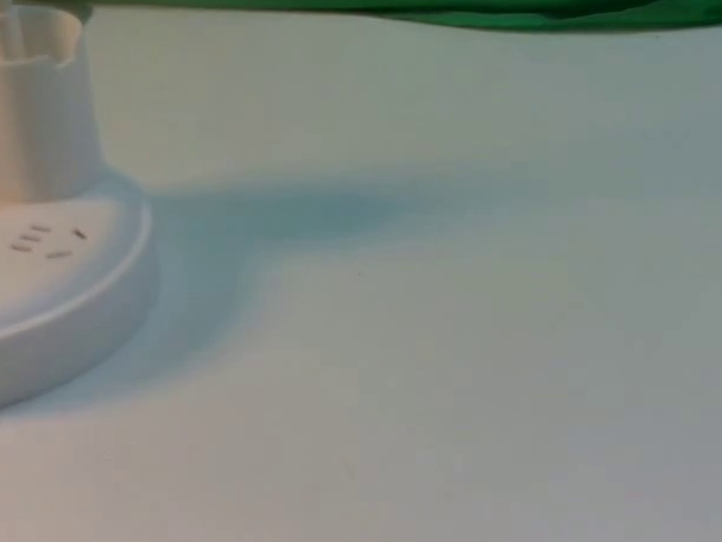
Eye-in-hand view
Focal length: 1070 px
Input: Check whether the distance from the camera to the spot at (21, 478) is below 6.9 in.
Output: No
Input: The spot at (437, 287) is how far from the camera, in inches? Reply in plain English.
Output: Measured from the camera, the spot at (437, 287) is 16.0 in away.
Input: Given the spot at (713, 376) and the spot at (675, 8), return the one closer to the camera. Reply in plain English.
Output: Of the spot at (713, 376) and the spot at (675, 8), nearest the camera position is the spot at (713, 376).
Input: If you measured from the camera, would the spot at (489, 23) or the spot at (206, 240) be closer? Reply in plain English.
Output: Between the spot at (206, 240) and the spot at (489, 23), the nearer to the camera turns out to be the spot at (206, 240).
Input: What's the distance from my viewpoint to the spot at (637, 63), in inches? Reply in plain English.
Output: The camera is separated from the spot at (637, 63) by 22.5 in.
